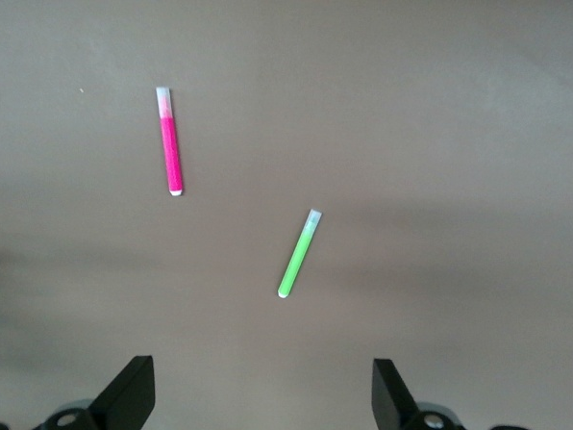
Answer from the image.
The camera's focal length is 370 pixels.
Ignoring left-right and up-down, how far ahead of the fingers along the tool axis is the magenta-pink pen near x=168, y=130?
Still 32.2cm.
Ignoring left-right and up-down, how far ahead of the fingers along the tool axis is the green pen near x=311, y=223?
Still 34.6cm.
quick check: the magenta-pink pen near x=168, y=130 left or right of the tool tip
Left, as far as I can tell.
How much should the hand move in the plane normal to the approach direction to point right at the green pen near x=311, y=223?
You'd move 4.1cm to the right and 3.2cm up.
